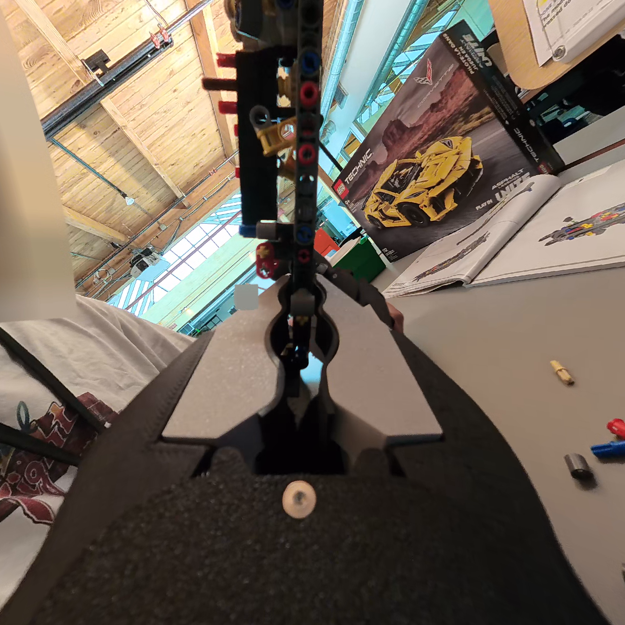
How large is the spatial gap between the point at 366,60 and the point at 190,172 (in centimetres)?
335.2

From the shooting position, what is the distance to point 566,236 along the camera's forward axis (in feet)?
0.892

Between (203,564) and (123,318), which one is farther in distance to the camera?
(123,318)

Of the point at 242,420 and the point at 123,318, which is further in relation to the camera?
the point at 123,318

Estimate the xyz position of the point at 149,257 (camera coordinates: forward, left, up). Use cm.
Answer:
(461.0, 274.2, 93.1)

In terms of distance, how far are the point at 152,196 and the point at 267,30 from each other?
5.474m

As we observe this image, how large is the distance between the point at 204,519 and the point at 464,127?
56.0 cm

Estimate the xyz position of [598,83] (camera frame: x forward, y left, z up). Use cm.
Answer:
(155.5, -156.4, 125.9)

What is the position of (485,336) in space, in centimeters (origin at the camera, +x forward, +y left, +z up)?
(24.9, -14.9, -2.0)

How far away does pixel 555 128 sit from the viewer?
1.985m

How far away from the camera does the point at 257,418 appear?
6.8 cm

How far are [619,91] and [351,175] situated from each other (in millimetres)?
2081

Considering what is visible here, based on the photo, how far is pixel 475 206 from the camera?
50.3 centimetres

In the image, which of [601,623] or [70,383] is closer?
[601,623]

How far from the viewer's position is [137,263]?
14.801 ft

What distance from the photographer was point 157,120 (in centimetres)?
339.7

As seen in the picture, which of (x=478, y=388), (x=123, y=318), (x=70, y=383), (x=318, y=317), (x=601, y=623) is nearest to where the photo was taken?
(x=601, y=623)

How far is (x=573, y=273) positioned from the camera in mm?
233

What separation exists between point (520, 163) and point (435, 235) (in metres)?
0.200

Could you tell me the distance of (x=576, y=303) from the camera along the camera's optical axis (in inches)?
8.12

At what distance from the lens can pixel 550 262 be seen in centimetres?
25.8

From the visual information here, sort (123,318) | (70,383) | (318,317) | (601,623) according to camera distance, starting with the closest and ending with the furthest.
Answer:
(601,623) → (318,317) → (70,383) → (123,318)

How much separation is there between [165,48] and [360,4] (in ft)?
8.455
